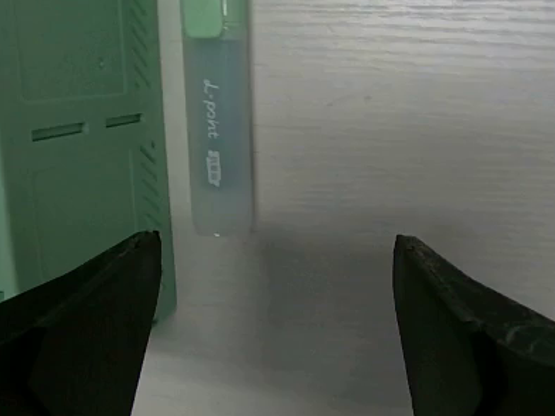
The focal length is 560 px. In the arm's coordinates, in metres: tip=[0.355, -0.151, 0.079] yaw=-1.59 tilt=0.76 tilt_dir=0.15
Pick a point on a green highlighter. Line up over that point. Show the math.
Green highlighter: pixel (213, 67)
Where the gripper would land: (309, 204)
Gap right in the image ≈ -0.032 m
Gap up in the image ≈ 0.051 m
Image right, in the arm's axes = (cos(yaw), sin(yaw)) = (cos(-1.59), sin(-1.59)) = (-0.019, -1.000)
Image up, in the arm's axes = (-sin(yaw), cos(yaw)) = (1.000, -0.019)
Move = gap right · image right + gap up · image up = -0.032 · (-0.019, -1.000) + 0.051 · (1.000, -0.019) = (0.052, 0.031) m
Goal = tip + move = (0.355, -0.151) + (0.052, 0.031) = (0.407, -0.120) m
Length of the move = √(0.052² + 0.031²) = 0.061 m
Lined up before moving (within 0.02 m)? 0.061 ≥ 0.02, so no
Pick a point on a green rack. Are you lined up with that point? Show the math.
Green rack: pixel (48, 54)
Where the gripper would land: (309, 204)
Gap right in the image ≈ -0.061 m
Gap up in the image ≈ 0.052 m
Image right, in the arm's axes = (cos(yaw), sin(yaw)) = (cos(-1.59), sin(-1.59)) = (-0.019, -1.000)
Image up, in the arm's axes = (-sin(yaw), cos(yaw)) = (1.000, -0.019)
Move = gap right · image right + gap up · image up = -0.061 · (-0.019, -1.000) + 0.052 · (1.000, -0.019) = (0.053, 0.060) m
Goal = tip + move = (0.355, -0.151) + (0.053, 0.060) = (0.408, -0.091) m
Length of the move = √(0.053² + 0.060²) = 0.080 m
Lined up (within 0.02 m)? 0.080 ≥ 0.02, so no
